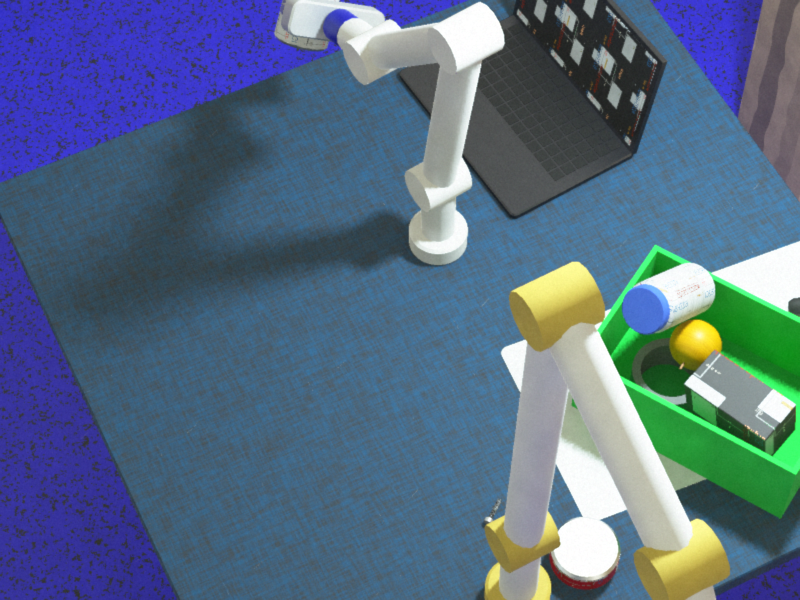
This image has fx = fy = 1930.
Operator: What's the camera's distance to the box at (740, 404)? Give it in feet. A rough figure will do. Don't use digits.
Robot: Eight feet
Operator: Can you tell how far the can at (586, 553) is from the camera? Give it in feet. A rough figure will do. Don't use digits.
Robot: Eight feet
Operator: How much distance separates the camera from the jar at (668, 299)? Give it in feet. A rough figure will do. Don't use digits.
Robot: Eight feet
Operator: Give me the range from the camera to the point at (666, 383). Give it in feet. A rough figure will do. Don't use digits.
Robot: Eight feet
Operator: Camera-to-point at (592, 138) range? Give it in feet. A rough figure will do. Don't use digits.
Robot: Nine feet
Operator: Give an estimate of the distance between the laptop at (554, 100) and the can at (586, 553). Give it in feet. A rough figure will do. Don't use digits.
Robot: Two feet
